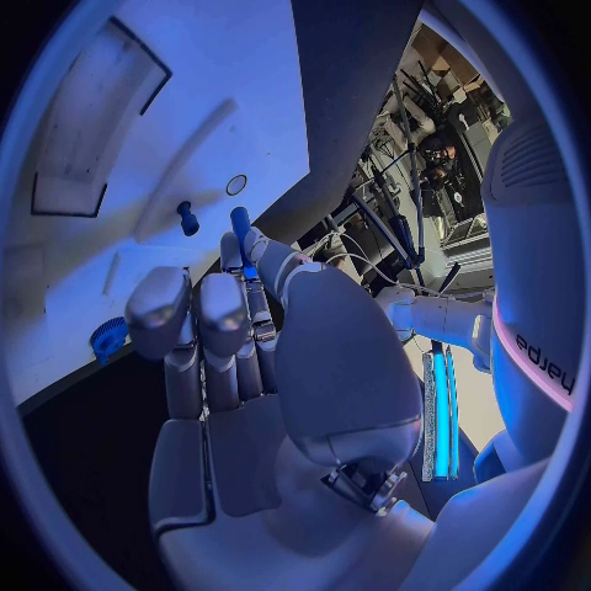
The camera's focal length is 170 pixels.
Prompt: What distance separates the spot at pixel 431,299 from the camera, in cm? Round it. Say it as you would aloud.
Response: Thirty-four centimetres

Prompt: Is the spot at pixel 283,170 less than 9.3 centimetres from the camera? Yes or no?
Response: No

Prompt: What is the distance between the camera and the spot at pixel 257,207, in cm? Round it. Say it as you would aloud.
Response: Twenty-one centimetres

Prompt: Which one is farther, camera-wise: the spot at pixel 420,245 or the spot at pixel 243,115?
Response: The spot at pixel 420,245

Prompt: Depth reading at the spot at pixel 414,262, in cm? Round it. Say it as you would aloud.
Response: Fifty-six centimetres

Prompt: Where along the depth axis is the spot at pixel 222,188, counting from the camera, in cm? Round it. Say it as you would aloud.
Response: Thirteen centimetres

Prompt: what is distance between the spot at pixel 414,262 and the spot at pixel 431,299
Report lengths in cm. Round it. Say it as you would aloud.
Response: Twenty-nine centimetres

